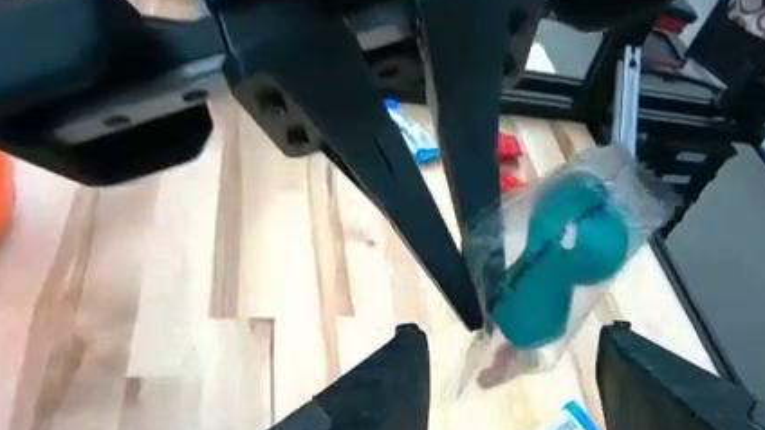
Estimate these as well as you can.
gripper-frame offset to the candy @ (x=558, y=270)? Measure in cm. Right by 1.0cm, then up by 0.8cm, then forward by 2.0cm.
